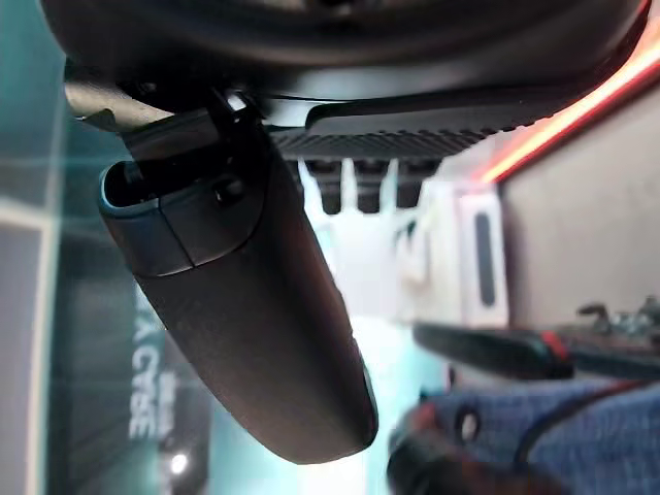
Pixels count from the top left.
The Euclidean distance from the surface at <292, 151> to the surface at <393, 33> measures 4.1 centimeters.
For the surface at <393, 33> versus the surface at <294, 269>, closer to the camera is the surface at <393, 33>.
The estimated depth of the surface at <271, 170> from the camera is 6.3 centimeters.
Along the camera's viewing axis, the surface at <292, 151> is 8.0 centimeters out.
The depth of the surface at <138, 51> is 4.5 centimeters.
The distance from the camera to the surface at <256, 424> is 8.7 centimeters.
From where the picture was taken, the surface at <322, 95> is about 5.6 centimeters away.
